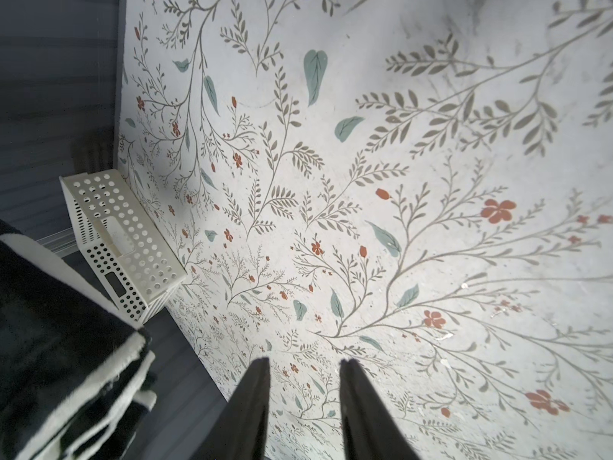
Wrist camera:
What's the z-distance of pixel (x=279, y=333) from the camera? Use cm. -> 36.6 cm
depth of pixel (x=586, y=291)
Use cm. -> 13.1 cm
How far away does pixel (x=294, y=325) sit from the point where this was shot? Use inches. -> 13.1 in
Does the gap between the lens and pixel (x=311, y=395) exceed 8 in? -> Yes
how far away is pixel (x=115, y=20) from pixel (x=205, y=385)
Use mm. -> 773 mm
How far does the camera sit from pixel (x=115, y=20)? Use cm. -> 29.8 cm
